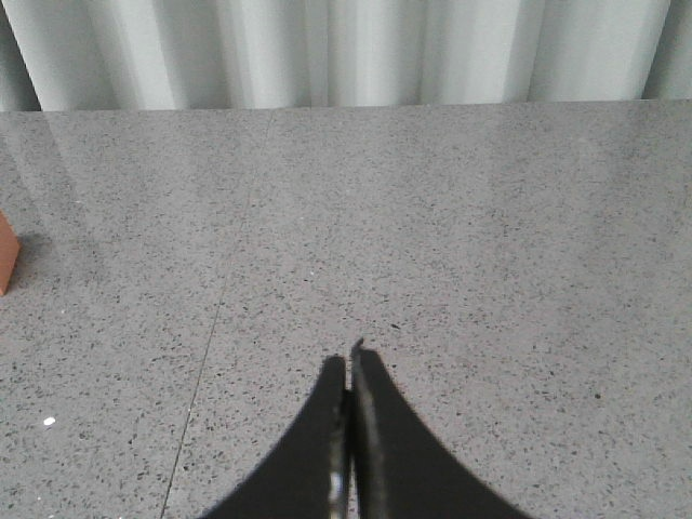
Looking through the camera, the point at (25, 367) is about 13.3 inches away.
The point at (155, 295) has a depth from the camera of 15.2 inches.
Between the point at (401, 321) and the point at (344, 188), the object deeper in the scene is the point at (344, 188).
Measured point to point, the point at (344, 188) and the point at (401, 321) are 6.9 inches apart.
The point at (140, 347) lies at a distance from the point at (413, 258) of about 8.1 inches.
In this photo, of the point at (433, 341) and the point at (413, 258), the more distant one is the point at (413, 258).
